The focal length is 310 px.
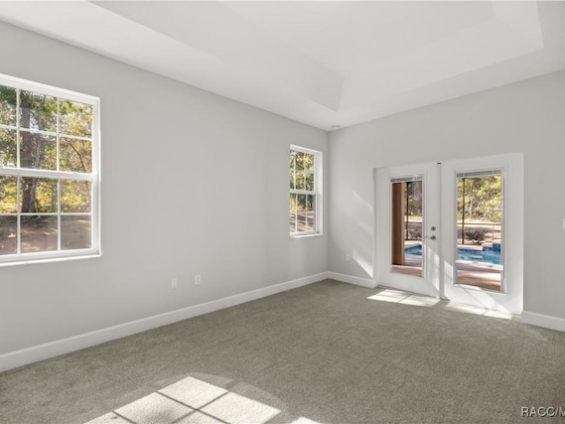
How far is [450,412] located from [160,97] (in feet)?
12.7

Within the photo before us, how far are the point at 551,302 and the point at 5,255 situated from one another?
5459 mm

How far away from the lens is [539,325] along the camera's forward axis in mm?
3564

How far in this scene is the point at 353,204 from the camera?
5493 mm

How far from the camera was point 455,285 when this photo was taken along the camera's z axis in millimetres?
4425

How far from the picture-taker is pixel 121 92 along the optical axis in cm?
318

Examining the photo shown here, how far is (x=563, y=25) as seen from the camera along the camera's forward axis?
2.75 metres

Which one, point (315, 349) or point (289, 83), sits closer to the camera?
point (315, 349)

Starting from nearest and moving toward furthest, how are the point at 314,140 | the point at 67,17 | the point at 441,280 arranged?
the point at 67,17
the point at 441,280
the point at 314,140

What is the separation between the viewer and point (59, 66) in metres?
2.79

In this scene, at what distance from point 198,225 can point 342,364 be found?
7.46ft

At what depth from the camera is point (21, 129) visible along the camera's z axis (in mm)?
2642

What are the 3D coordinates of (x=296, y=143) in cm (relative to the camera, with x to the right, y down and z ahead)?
(23, -115, 522)

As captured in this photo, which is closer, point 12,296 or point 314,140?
point 12,296

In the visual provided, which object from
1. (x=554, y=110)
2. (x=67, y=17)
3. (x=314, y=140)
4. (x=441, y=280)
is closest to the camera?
(x=67, y=17)

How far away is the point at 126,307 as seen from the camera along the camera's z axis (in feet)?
10.6

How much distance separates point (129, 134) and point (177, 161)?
59 cm

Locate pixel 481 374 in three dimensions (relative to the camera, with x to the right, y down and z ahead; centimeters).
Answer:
(157, 129, 249)

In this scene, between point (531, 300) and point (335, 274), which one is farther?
point (335, 274)

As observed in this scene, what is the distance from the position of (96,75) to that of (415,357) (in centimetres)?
400

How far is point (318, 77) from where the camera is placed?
4.14 m

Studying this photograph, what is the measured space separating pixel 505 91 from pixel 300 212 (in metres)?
3.26

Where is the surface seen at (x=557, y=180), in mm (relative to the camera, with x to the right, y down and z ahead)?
(3053, -353, 3508)
